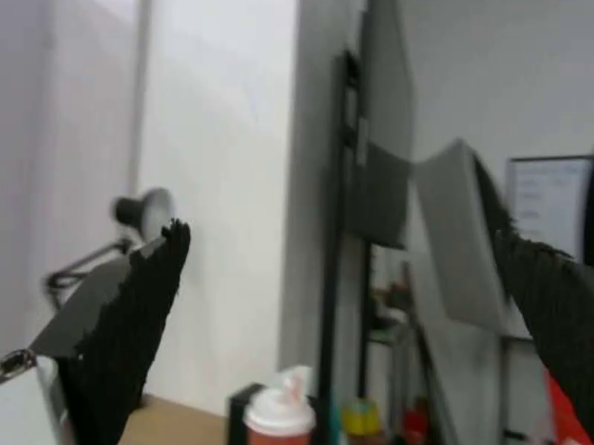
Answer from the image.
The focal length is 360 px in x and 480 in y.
### How far does the point at (224, 164) lie from the point of view of this shot in metres?
Depth: 1.05 m.

### So how far away from us is the point at (471, 125) in this picture in metres?
Roughly 2.65 m.

### How much more depth does the point at (501, 33) have than the point at (245, 232) in metres?
Close to 1.60 m.

### How far away does the point at (589, 143) sit from the point where this was shot in metres?
About 2.31 m from the camera.

### Distance from camera to the point at (541, 146): does it exceed 5.7 m?
no

### What depth would a depth sensor at the camera report for the point at (424, 434) in metres?
I'd say 2.44 m.

